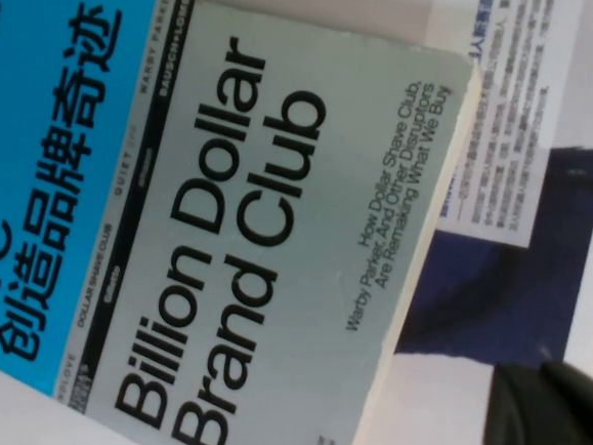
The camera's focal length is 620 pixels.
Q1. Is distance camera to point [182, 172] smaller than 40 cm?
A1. Yes.

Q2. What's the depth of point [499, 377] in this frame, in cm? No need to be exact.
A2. Along the camera's viewing axis, point [499, 377] is 11 cm out.

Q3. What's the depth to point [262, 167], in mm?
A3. Point [262, 167] sits 237 mm from the camera.

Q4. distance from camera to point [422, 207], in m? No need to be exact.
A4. In this image, the depth of point [422, 207] is roughly 0.22 m.

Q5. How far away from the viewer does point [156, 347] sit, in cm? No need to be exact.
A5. The camera sees point [156, 347] at a depth of 25 cm.

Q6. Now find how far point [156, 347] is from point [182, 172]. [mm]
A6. As the crow flies, point [182, 172] to point [156, 347] is 72 mm.

